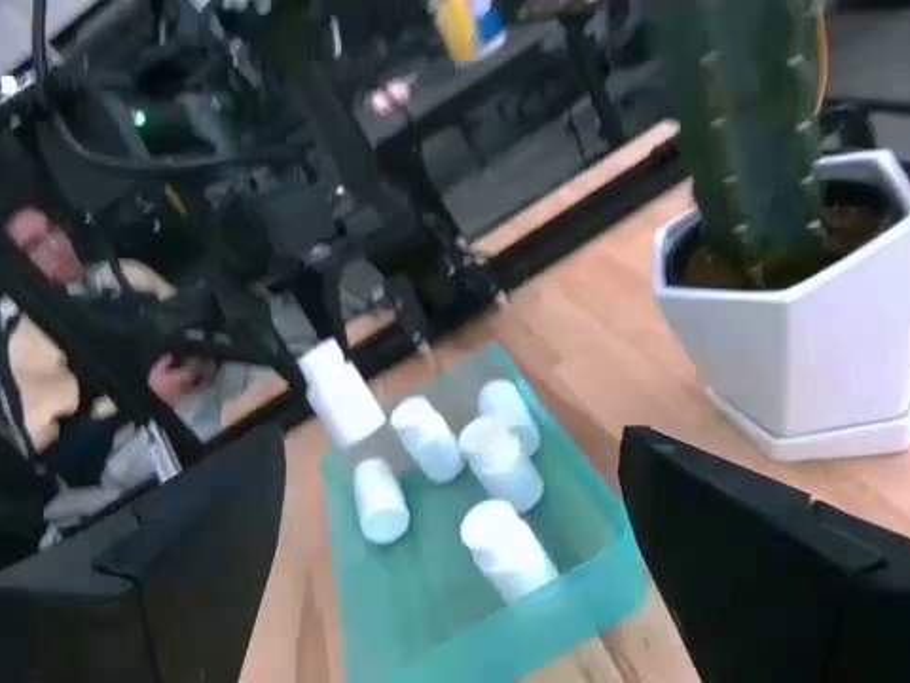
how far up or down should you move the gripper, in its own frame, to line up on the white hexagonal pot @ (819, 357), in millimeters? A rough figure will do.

64 millimeters down

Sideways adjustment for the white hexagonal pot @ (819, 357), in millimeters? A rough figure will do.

205 millimeters right

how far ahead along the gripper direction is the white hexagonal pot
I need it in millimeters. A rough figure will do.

201 millimeters

